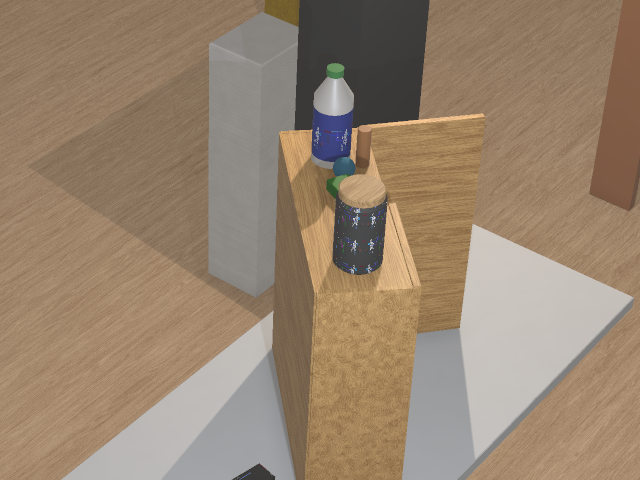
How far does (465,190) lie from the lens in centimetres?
314.2

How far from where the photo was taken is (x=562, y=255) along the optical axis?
5001 mm

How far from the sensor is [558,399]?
448.3cm

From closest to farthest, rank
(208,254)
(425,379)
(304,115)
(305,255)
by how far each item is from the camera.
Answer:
(305,255) < (425,379) < (304,115) < (208,254)

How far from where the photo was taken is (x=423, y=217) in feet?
10.359

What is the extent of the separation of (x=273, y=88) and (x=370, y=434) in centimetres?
175.0

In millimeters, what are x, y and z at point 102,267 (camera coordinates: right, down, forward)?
(-646, 82, 4860)

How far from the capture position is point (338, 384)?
8.977ft

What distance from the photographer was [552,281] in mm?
3498

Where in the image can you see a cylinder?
[363,146]

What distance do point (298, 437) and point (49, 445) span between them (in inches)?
59.03

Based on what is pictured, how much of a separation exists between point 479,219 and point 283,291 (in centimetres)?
217.4

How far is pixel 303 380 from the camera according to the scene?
9.229 ft

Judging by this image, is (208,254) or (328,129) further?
(208,254)

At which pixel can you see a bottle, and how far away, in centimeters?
[332, 119], 282.8 centimeters

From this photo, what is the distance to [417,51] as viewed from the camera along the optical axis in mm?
4199

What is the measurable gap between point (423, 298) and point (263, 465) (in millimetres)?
504

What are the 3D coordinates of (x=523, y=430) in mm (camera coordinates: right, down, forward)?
(544, 510, 4379)

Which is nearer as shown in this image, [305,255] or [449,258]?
[305,255]
